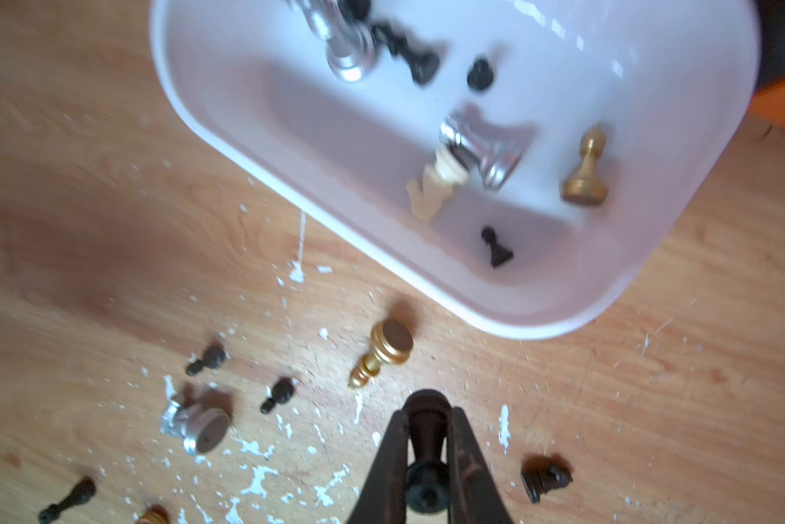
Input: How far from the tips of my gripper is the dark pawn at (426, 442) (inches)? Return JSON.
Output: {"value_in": 0.4}
